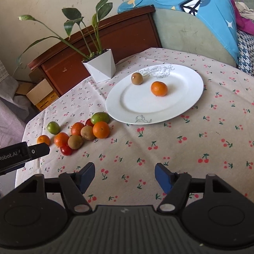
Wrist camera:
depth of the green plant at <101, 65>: 40 cm
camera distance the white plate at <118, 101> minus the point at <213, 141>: 13 cm
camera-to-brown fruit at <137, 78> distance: 31 cm
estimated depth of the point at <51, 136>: 32 cm
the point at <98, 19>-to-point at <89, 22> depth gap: 33 cm
